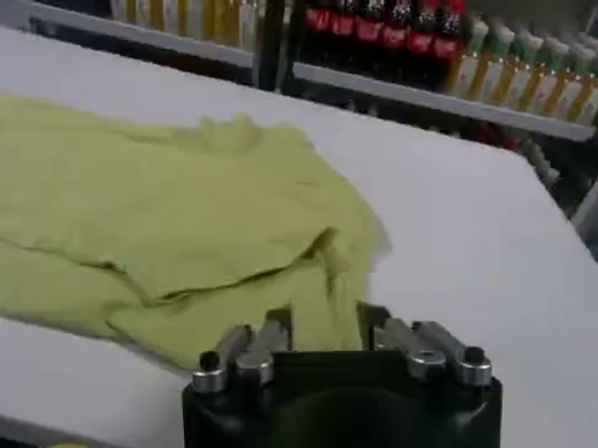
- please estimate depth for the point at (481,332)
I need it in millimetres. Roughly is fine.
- 312 millimeters
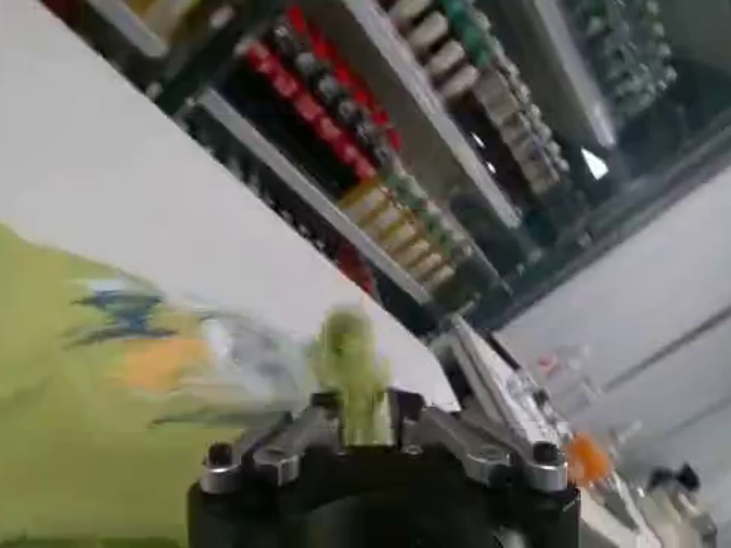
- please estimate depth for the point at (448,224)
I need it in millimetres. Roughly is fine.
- 1429 millimeters
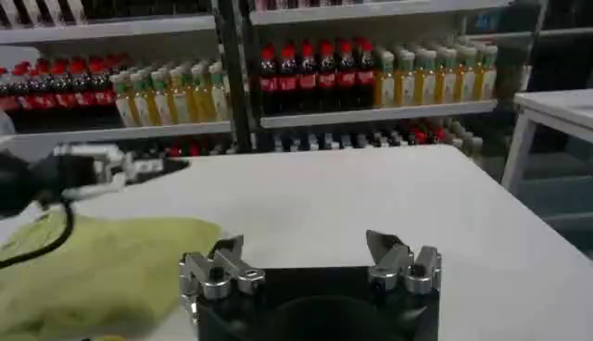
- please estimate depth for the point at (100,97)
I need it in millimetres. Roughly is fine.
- 1133 millimeters
